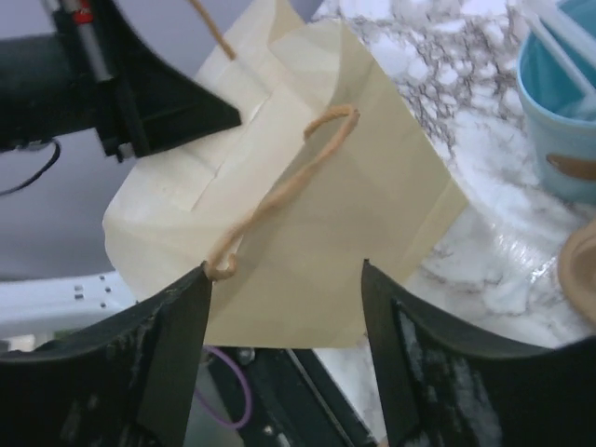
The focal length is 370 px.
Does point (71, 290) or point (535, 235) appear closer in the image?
point (535, 235)

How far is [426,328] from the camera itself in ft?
0.266

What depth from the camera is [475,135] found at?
406 mm

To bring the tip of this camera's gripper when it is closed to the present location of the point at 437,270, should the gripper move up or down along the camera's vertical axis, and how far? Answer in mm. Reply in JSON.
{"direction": "down", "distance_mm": 29}

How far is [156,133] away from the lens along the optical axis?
251mm

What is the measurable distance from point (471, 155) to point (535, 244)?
11.7 cm

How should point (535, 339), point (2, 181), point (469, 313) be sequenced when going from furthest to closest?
1. point (2, 181)
2. point (469, 313)
3. point (535, 339)

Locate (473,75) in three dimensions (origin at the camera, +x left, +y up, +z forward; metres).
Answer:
(-0.203, 0.176, 0.425)

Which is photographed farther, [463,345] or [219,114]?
[219,114]

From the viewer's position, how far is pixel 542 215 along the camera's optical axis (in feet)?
1.146

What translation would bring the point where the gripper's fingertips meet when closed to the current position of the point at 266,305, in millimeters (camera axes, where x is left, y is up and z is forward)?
(19, -41, 127)

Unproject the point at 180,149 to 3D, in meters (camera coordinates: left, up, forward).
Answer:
(0.094, 0.060, 0.286)

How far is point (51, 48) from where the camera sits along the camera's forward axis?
0.203 meters

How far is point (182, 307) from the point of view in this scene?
11.1 centimetres

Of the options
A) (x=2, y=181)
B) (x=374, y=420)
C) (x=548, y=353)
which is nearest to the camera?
(x=548, y=353)

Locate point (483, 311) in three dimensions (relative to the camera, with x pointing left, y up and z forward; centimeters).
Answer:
(-18.1, -8.5, 35.8)

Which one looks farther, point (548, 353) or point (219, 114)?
point (219, 114)

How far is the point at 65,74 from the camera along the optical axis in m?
0.205

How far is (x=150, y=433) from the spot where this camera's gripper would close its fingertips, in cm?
7.5

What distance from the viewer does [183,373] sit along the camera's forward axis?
0.367ft

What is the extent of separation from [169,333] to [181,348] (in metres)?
0.012

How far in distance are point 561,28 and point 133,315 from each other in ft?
1.003

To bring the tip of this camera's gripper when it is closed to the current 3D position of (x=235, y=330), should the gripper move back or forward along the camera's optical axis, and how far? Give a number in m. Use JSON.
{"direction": "forward", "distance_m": 0.123}

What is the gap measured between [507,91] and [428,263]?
20.7cm

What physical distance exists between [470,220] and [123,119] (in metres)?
0.338

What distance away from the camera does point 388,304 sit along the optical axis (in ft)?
0.338

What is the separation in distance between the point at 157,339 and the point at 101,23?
19.3 cm
